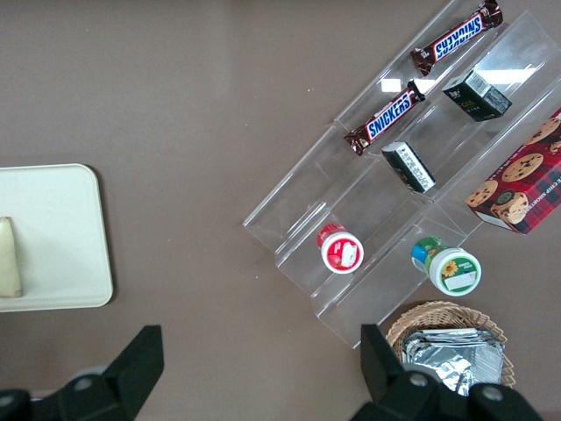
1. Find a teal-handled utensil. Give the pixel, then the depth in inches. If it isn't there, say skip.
skip
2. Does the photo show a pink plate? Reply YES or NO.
NO
